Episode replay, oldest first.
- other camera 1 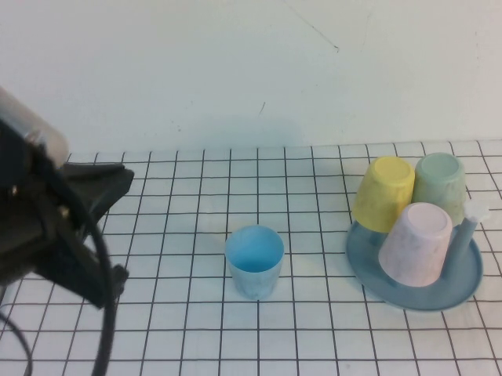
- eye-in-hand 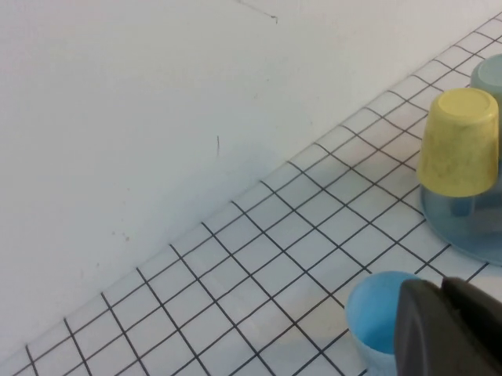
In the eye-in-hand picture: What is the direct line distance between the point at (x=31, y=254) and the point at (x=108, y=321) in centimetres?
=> My estimate is 12.0 cm.
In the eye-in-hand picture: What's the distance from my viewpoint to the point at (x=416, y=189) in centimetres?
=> 60.0 cm from the camera.
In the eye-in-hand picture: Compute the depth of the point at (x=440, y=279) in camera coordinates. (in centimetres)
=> I'd say 50.7 cm.
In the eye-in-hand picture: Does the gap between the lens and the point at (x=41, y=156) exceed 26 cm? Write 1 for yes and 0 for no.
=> 1
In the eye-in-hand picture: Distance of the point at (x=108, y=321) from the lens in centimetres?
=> Maybe 56.0 cm.
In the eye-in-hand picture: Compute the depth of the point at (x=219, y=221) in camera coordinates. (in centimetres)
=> Around 63.7 cm.
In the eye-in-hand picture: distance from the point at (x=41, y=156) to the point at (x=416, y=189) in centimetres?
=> It comes to 43.5 cm.
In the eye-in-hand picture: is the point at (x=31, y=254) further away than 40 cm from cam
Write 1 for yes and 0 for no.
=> 1
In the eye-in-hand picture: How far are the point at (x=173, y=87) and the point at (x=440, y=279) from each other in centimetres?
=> That's roughly 34.9 cm.
